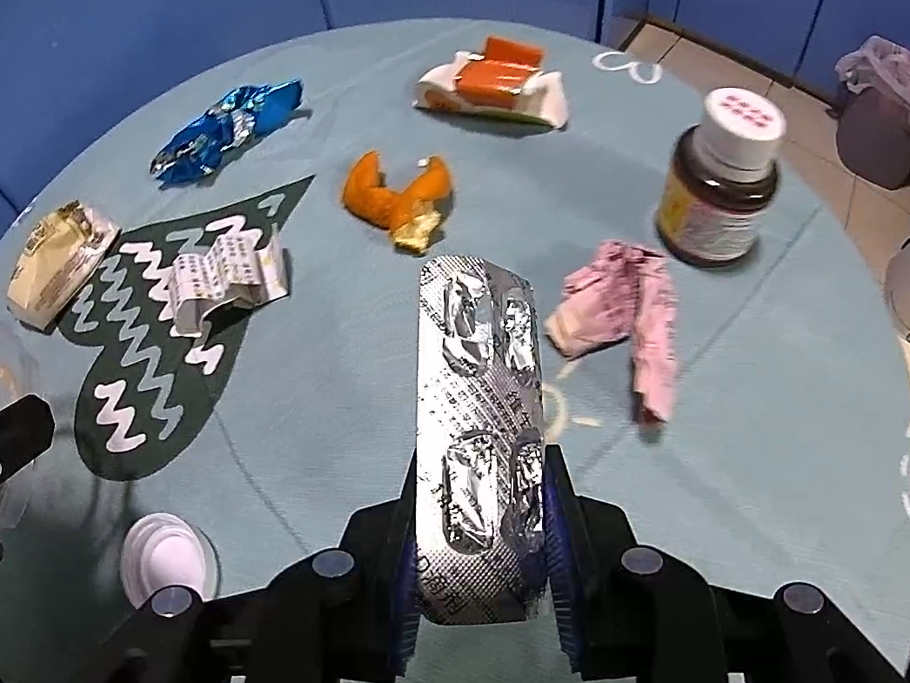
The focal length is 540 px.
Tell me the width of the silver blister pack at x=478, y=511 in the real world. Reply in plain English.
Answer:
The real-world width of the silver blister pack at x=478, y=511 is close to 2.4cm.
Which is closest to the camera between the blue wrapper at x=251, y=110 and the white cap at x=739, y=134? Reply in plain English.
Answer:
Looking at the blue wrapper at x=251, y=110 and the white cap at x=739, y=134, the camera sits closer to the white cap.
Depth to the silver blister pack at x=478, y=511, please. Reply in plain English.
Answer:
The z-distance from the camera to the silver blister pack at x=478, y=511 is 9.4cm.
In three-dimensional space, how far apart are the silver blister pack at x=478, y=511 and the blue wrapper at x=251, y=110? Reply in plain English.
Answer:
The direct distance between the silver blister pack at x=478, y=511 and the blue wrapper at x=251, y=110 works out to 25.8cm.
